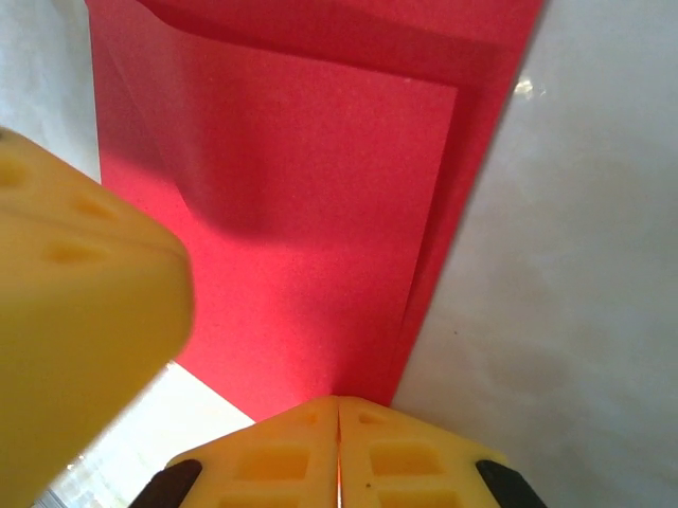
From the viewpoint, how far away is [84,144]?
0.114 m

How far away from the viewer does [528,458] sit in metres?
0.073

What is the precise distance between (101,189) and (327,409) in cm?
5.6

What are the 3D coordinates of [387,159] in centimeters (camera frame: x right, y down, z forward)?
(0.8, -1.6, 6.8)

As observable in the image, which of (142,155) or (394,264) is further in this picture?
(142,155)

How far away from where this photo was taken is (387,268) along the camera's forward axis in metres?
0.074

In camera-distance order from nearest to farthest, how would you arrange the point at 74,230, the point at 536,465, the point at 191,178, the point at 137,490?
the point at 74,230 < the point at 536,465 < the point at 191,178 < the point at 137,490

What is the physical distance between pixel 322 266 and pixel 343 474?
3.7cm

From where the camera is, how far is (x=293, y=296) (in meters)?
0.089

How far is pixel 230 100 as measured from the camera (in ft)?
0.266

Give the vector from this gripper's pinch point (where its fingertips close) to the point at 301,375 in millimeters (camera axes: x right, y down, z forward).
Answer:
(-9, -8, 3)

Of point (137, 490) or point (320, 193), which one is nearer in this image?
point (320, 193)

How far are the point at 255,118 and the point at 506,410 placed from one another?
70 mm

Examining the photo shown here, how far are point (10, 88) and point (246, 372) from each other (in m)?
0.113

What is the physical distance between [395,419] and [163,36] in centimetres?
8.8

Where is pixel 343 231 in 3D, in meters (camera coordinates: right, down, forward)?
(0.001, -0.005, 0.077)

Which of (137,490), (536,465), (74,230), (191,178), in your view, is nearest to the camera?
(74,230)

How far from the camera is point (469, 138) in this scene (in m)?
0.060

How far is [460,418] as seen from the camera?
0.078 metres

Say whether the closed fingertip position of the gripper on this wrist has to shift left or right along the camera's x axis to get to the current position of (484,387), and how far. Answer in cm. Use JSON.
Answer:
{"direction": "right", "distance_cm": 2.5}

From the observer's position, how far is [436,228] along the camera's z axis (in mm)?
67

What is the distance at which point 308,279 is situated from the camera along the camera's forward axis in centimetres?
8.5

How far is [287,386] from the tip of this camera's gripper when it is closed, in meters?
0.016

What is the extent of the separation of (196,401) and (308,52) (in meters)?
0.107

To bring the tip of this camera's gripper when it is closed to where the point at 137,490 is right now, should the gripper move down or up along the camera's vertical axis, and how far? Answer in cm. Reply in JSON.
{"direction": "down", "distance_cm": 6.8}

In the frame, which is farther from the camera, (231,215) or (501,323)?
(231,215)

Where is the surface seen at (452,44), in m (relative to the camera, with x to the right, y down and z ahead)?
(0.016, -0.029, 0.057)
